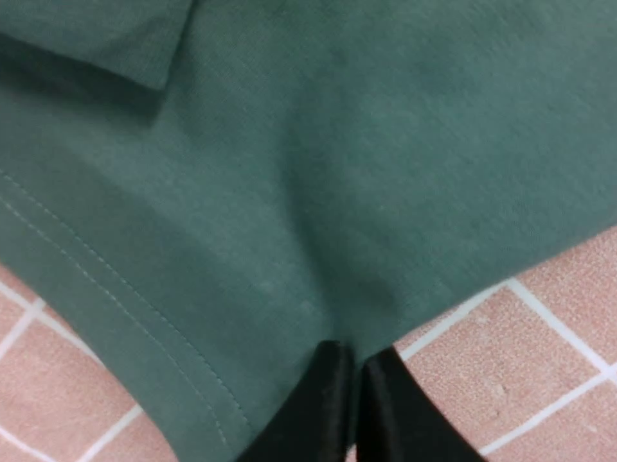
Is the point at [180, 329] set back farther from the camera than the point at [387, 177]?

yes

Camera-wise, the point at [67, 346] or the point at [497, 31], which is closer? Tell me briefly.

Going with the point at [497, 31].

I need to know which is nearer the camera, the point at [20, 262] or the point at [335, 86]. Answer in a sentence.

The point at [335, 86] is nearer the lens.

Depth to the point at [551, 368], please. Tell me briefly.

Maybe 15 cm.

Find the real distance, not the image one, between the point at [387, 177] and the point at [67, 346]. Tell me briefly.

Roughly 10 cm in a straight line.

